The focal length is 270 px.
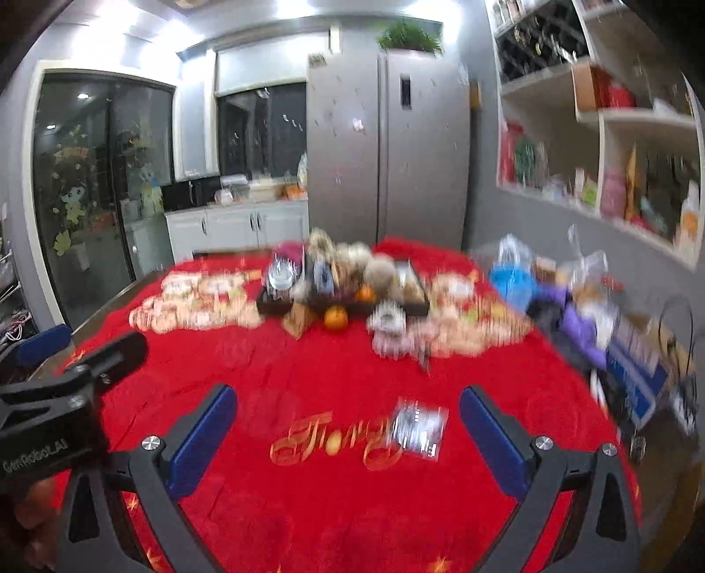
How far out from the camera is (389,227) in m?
1.462

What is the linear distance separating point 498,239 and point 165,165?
8.931 feet

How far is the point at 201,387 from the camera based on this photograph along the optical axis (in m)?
0.324

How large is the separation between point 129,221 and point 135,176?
41.5cm

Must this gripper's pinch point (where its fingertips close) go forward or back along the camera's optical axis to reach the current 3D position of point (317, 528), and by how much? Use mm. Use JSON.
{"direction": "forward", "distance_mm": 47}

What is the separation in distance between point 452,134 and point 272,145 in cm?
156.1

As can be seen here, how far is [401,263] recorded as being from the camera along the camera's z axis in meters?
0.642

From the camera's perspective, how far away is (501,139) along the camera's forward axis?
953 mm

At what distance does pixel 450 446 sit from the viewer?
0.813ft

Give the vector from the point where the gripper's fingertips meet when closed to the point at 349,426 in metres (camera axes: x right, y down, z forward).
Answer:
(0.001, 0.099, 0.151)

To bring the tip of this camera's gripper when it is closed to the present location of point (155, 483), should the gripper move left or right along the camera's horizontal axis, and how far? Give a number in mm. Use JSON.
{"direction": "left", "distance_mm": 51}

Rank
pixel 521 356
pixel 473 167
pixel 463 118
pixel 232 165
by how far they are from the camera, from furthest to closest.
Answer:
1. pixel 232 165
2. pixel 473 167
3. pixel 463 118
4. pixel 521 356

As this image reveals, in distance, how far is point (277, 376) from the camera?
35.2cm

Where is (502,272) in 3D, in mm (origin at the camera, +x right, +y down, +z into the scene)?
(360, -75, 551)

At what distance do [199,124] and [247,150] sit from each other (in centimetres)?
56.5

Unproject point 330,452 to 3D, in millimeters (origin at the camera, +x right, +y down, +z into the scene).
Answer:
(-17, 152, 250)

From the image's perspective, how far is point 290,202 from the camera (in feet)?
5.953

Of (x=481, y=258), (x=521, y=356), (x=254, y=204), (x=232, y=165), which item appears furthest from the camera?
(x=232, y=165)

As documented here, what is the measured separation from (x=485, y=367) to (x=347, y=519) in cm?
28.4

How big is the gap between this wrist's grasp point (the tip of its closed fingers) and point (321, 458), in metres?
0.168

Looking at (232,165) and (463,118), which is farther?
(232,165)

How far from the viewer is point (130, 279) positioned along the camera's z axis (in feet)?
5.327

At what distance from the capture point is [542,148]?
81.7 centimetres

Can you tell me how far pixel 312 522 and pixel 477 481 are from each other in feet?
0.540

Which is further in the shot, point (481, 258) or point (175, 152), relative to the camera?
point (175, 152)

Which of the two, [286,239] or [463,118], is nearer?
[463,118]

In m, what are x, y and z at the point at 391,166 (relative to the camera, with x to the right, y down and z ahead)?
(0.235, -0.733, 1.297)
